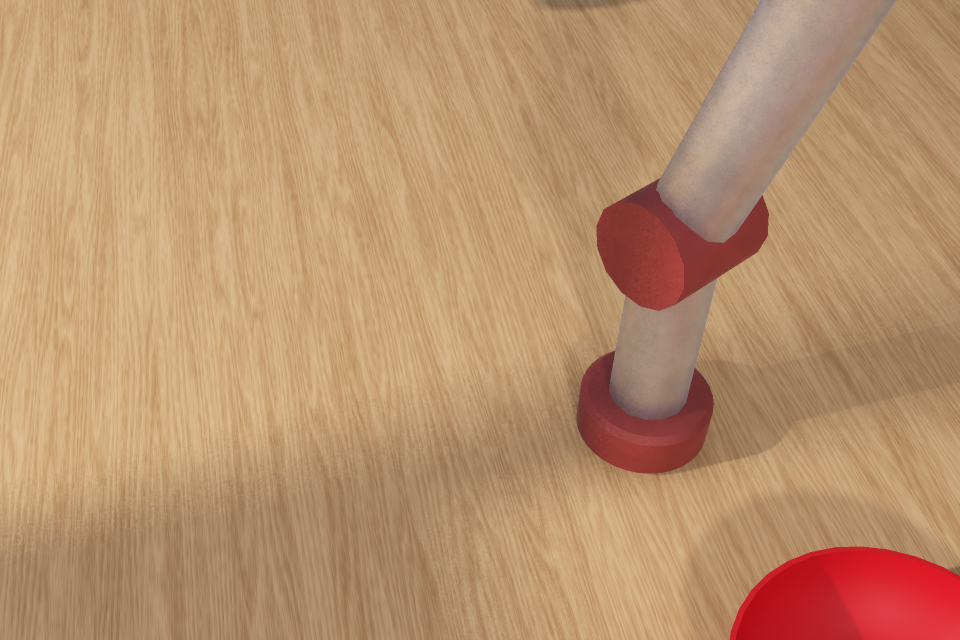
**If I drew a straight line from the spot at pixel 548,483 to the spot at pixel 803,579, how long would it be?
(1) 16.6 cm (2) 2.0 cm (3) 8.2 cm (4) 4.0 cm**
1

**Which is nearer in depth, the spot at pixel 780,481 or the spot at pixel 770,110?
(1) the spot at pixel 770,110 (2) the spot at pixel 780,481**
1

**If you measured straight from the spot at pixel 836,351 to the spot at pixel 701,280 with a ruler, what would you get?
(1) 24.4 cm (2) 3.3 cm (3) 6.5 cm (4) 12.6 cm**
1

